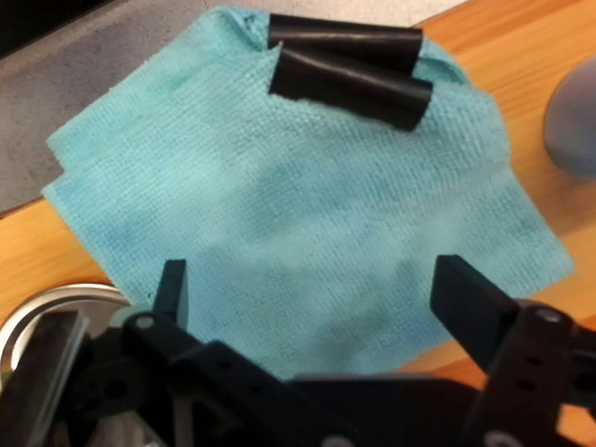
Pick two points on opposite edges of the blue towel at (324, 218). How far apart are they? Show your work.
Actual span ≈ 16.3 cm
Endpoints: (179, 36), (428, 348)
Apparent span = √((428 - 179)² + (348 - 36)²) = 399 px
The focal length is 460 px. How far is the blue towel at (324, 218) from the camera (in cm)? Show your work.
Distance from the camera = focal length · actual span / apparent span = 460 · 16.3 / 399 = 18.8 cm
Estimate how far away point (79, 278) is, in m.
0.207
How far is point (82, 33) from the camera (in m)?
0.721
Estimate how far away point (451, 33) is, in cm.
17.8
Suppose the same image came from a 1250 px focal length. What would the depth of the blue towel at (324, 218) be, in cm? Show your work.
Distance from the camera = focal length · actual span / apparent span = 1250 · 16.3 / 399 = 51.1 cm
